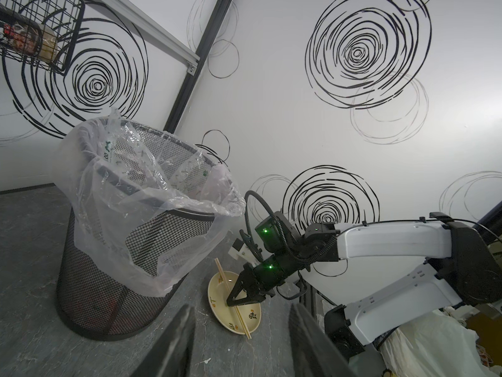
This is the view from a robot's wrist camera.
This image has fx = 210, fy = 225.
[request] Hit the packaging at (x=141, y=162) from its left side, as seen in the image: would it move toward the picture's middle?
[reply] yes
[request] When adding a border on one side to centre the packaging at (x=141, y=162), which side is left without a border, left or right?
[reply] right
